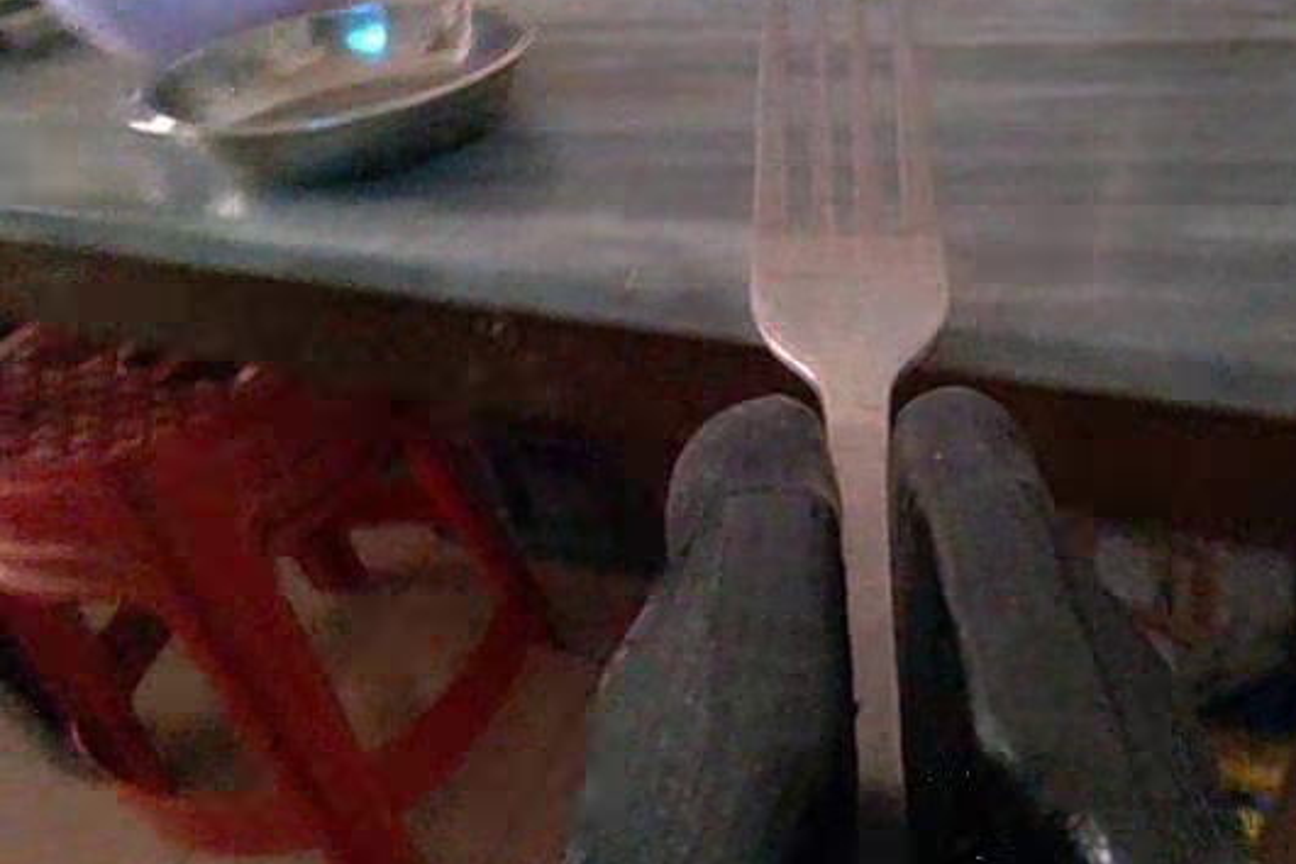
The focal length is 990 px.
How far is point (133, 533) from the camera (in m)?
0.655
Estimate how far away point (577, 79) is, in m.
0.389
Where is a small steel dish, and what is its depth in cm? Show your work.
Location: (328, 130)
Opposite edges: (152, 135), (518, 58)
Size in the image = sqrt((518 - 152)**2 + (135 - 58)**2) = 374 px
Physical size ~ 12.7 cm
Distance from the camera = focal length * physical size / size in the image = 990 * 12.7 / 374 = 33.6 cm
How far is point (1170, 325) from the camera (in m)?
0.247
